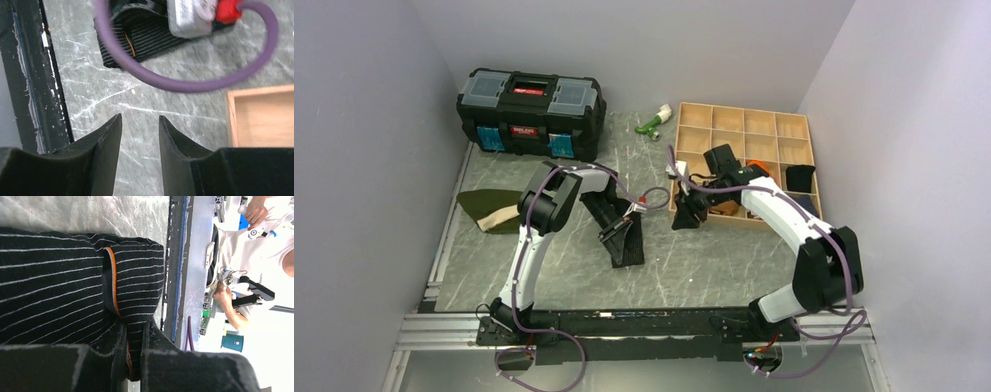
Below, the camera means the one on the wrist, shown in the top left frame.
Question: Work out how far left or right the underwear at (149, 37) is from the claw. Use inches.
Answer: Right 0.4 inches

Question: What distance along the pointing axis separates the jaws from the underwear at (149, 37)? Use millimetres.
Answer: Roughly 153 millimetres

